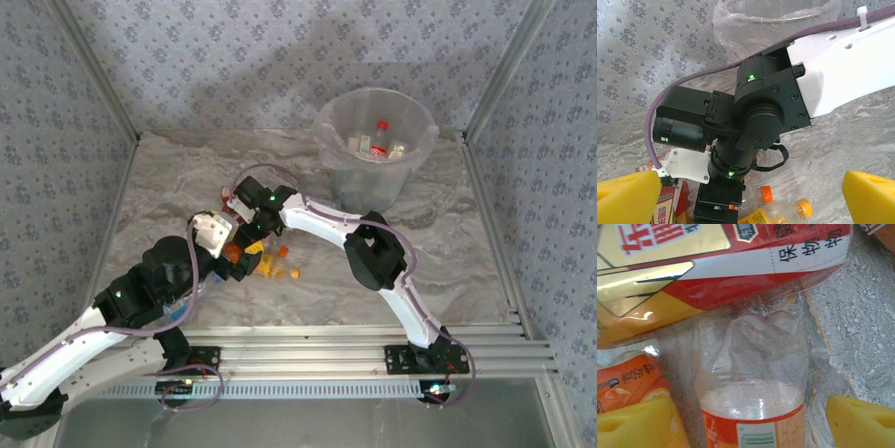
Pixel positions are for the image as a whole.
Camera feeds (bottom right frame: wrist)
Give the straight-line distance between the red-labelled bottle near (754, 403) and the tool tip. Answer in mm. Reply in plain English.
Distance from the fingertips to the red-labelled bottle near (754, 403): 16 mm.
What's the approach distance from the fingertips to the orange-labelled bottle near (630, 373) in mm? Answer in a sentence.
The approach-axis offset between the TCP and the orange-labelled bottle near (630, 373) is 7 mm.
To center the orange-labelled bottle near (630, 373) on the gripper's axis, what sideways and vertical motion is required in mm? Answer in a sentence.
The horizontal and vertical correction to target the orange-labelled bottle near (630, 373) is 61 mm left and 15 mm up.
